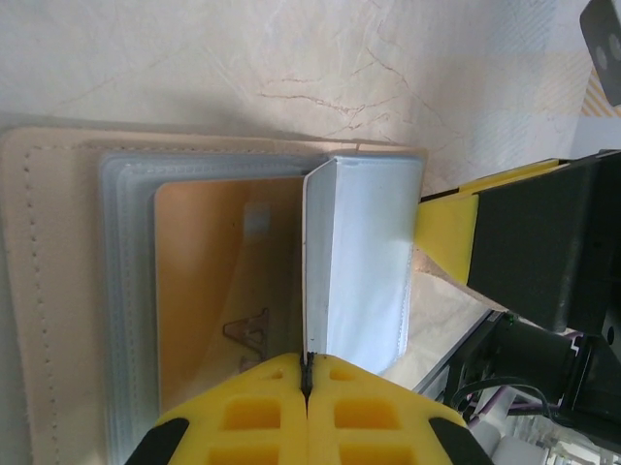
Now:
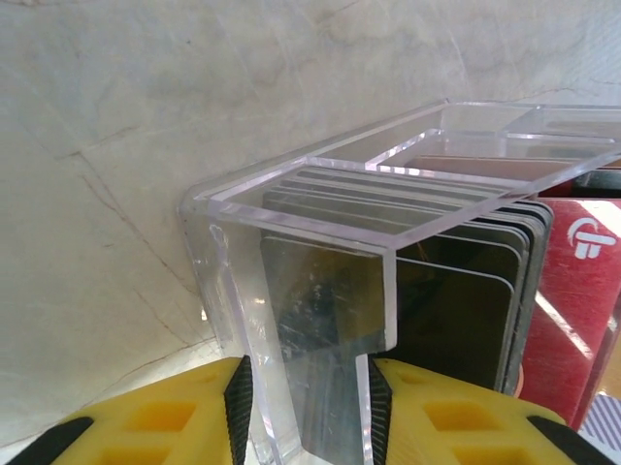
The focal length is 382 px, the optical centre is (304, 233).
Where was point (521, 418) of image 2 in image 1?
on the gripper
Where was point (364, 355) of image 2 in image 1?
moved
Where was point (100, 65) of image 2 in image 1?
out of view
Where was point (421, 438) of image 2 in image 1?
on the gripper
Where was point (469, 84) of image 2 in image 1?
out of view
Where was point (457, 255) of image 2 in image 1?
moved
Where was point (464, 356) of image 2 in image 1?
moved
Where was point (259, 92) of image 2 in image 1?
out of view
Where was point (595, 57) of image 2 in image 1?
out of view
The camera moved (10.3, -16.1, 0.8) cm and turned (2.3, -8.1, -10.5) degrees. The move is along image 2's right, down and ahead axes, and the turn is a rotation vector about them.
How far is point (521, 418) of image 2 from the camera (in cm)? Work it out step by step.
Same point in image 1: it moves with the camera, so can't triangulate
Estimated depth ≈ 6.1 cm
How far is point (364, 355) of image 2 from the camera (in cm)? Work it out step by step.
Same point in image 1: it moved, so can't triangulate
Estimated depth ≈ 8.2 cm
